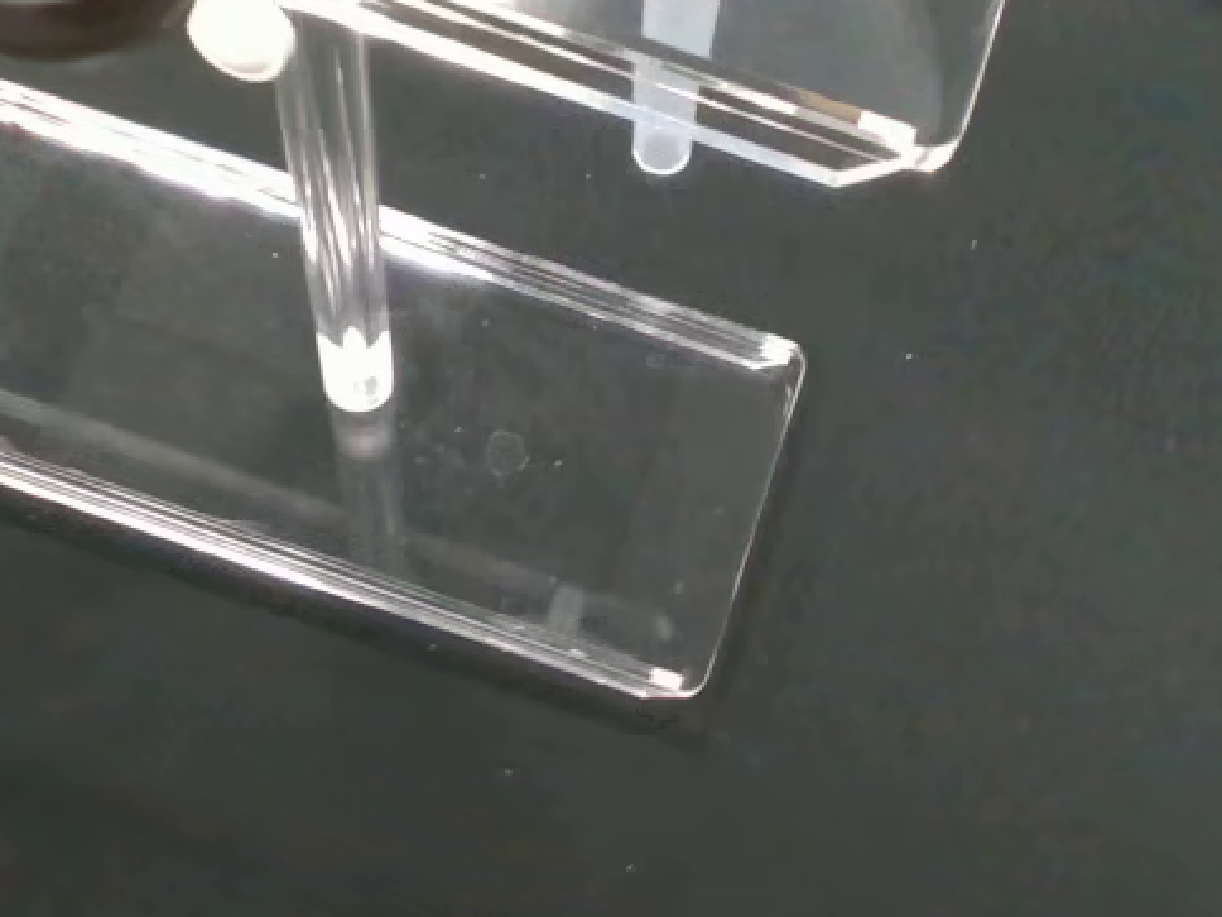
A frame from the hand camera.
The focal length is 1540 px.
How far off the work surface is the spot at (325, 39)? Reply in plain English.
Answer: It's 131 millimetres up.
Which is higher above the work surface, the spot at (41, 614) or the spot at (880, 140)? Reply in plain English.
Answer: The spot at (880, 140) is higher.
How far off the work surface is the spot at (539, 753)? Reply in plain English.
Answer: Its height is 0 millimetres.
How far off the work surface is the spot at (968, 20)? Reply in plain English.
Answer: Its height is 188 millimetres.
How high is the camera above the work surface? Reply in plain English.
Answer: It's 331 millimetres up.
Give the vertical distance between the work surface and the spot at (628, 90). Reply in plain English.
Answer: It's 182 millimetres up.
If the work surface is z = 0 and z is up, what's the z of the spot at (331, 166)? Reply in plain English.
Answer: Its height is 96 millimetres.
